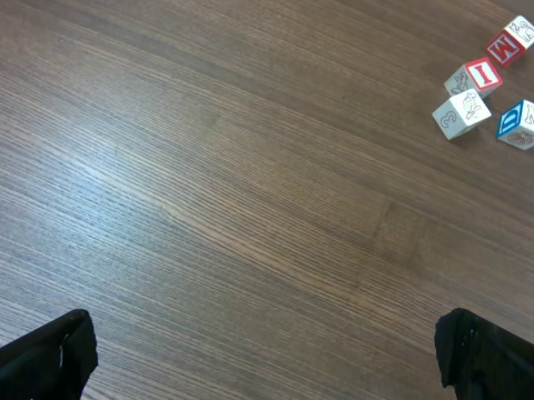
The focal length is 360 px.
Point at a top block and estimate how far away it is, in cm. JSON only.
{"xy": [520, 35], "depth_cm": 34.9}
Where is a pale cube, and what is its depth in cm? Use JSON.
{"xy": [463, 111], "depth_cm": 31.3}
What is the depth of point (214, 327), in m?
0.26
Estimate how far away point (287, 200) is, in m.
0.29
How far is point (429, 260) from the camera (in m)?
0.30
